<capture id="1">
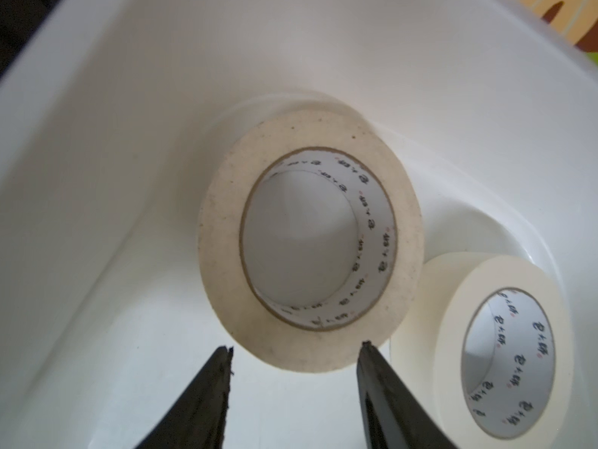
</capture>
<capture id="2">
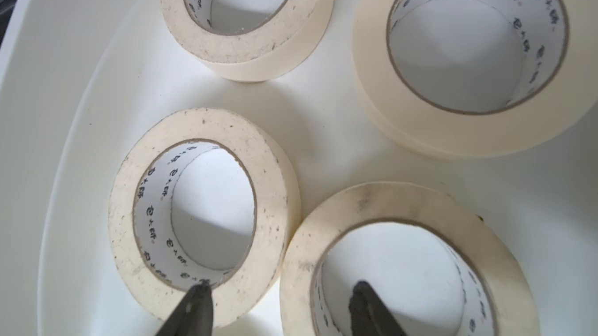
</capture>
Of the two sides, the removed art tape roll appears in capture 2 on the left.
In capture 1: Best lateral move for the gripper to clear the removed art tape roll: left.
